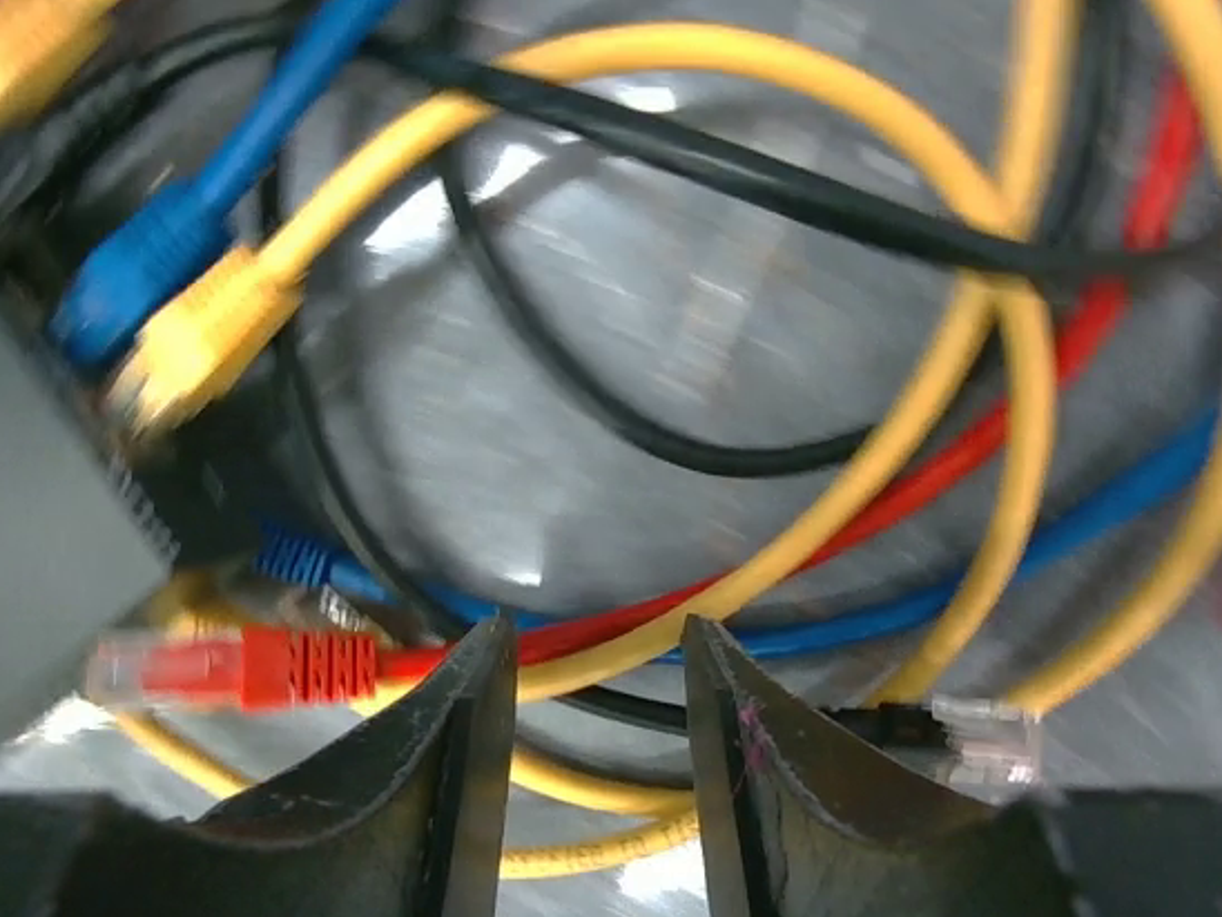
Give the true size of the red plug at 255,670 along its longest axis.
Around 4.8 centimeters long.
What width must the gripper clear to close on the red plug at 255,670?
About 1.3 centimeters across.
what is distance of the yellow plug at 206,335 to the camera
14.3 centimeters or so.
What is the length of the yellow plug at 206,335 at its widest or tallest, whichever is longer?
Maybe 3.8 centimeters.
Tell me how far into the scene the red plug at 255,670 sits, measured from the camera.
14.4 centimeters, roughly.
